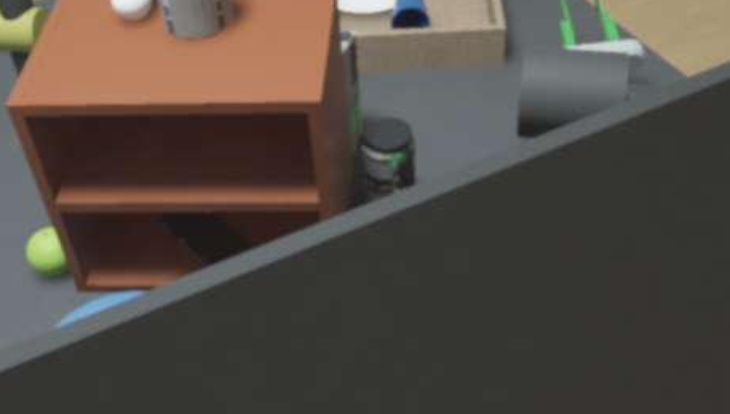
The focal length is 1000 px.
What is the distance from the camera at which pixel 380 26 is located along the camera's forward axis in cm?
185.1

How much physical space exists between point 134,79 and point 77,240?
0.28m

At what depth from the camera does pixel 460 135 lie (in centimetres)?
161.8

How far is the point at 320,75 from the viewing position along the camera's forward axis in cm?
118.9

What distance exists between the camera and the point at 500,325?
0.99m

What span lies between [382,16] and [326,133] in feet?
2.34

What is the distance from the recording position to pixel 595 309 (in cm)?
105.9

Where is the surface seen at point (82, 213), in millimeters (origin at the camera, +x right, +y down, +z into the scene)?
(-395, 9, 1388)

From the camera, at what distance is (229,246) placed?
142.8 centimetres

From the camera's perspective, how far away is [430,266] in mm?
880

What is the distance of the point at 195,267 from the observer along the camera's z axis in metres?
1.41

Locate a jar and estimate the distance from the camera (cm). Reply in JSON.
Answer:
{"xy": [387, 157], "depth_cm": 139.2}

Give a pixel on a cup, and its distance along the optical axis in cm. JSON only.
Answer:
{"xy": [409, 15], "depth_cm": 185.2}

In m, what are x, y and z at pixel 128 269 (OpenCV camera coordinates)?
(-0.337, 0.089, 1.418)
